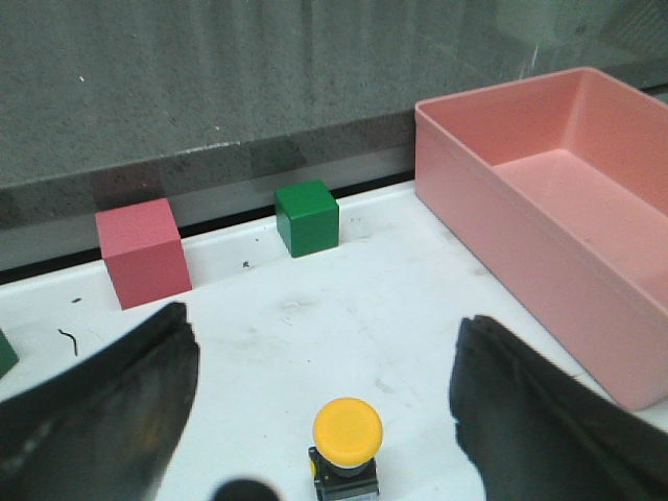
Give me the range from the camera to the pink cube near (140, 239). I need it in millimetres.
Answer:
412 millimetres
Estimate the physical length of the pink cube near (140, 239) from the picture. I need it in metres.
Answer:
0.083 metres
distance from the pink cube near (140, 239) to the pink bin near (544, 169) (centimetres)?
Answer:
45.3 centimetres
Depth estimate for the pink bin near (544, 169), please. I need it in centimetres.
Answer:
60.6 centimetres
